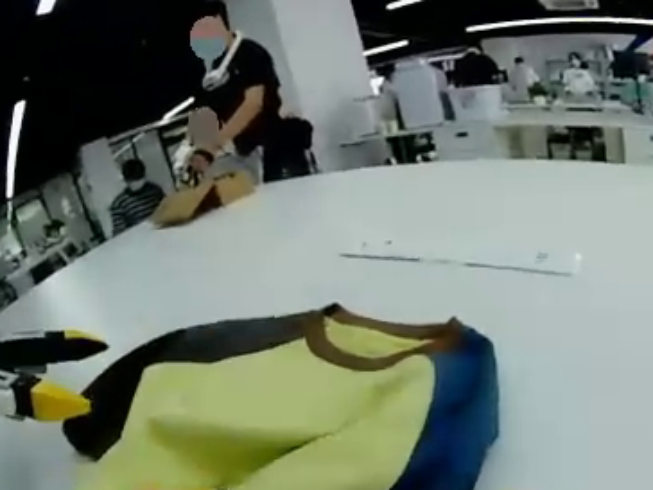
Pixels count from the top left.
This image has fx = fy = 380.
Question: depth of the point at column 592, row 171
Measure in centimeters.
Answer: ~64.4 cm

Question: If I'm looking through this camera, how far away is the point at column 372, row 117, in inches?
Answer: ~111.8 in

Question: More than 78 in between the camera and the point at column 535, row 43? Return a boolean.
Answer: true

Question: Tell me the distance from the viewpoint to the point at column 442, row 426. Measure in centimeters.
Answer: ~16.1 cm

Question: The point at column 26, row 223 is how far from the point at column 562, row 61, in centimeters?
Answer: ~818.3 cm

